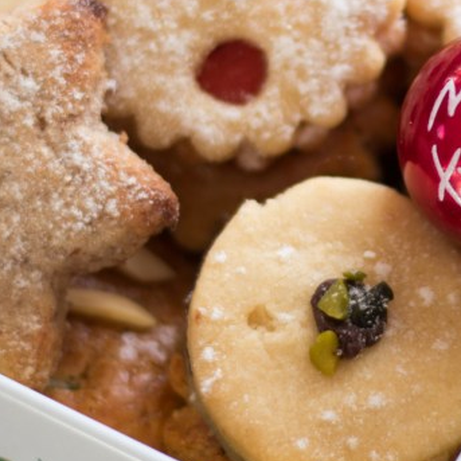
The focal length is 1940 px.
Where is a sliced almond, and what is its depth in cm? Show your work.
Location: (109, 308)
Endpoints: (69, 296), (156, 323)
Size in the image = √((156 - 69)² + (323 - 296)²) = 91 px
Actual size ≈ 1.3 cm
Distance from the camera = focal length × actual size / size in the image = 1940 × 1.3 / 91 = 27.7 cm
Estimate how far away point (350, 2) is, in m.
0.267
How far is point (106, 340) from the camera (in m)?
0.269
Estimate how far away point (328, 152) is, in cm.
27.8
